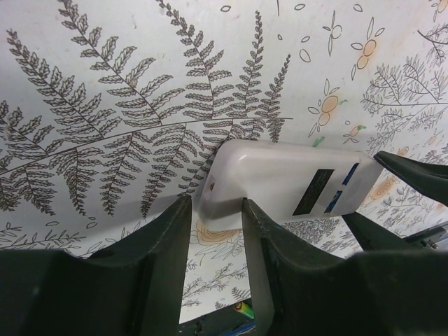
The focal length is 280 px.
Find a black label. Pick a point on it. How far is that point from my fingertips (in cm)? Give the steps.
Where the fingertips would meet: pixel (215, 203), depth ≈ 14.9 cm
Black label: pixel (316, 187), depth ≈ 17.5 cm
Forward = object depth - fingertip depth = 17.5 - 14.9 = 2.6 cm
Right of the fingertips ≈ 6.4 cm
Down from the fingertips ≈ -0.7 cm
Straight-line distance = √(forward² + right² + down²) = √(2.6² + 6.4² + (-0.7)²) = 6.9 cm
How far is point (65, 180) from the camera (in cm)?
11.4
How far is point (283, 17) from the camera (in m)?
0.12
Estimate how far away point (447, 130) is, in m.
0.27
